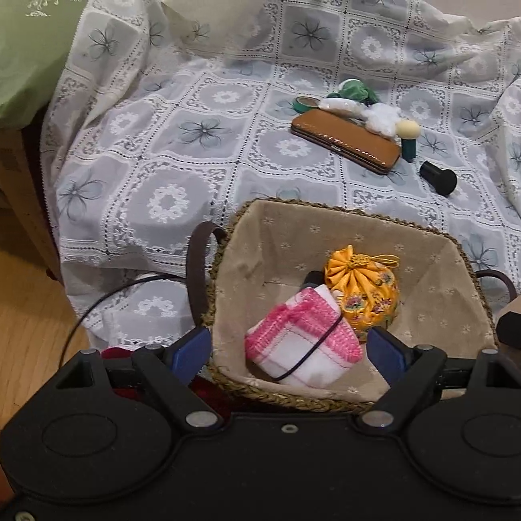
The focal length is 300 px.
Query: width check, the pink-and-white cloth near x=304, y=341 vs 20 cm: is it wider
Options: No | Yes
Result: No
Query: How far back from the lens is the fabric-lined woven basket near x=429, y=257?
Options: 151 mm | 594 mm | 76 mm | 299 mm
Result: 299 mm
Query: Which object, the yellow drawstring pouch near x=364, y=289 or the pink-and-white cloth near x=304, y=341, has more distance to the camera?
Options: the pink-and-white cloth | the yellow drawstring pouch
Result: the yellow drawstring pouch
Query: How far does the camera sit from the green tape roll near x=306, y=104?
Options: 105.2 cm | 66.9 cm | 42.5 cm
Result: 42.5 cm
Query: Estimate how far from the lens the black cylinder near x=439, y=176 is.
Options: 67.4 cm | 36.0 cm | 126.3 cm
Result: 36.0 cm
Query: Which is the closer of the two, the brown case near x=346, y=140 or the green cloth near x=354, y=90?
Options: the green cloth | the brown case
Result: the brown case
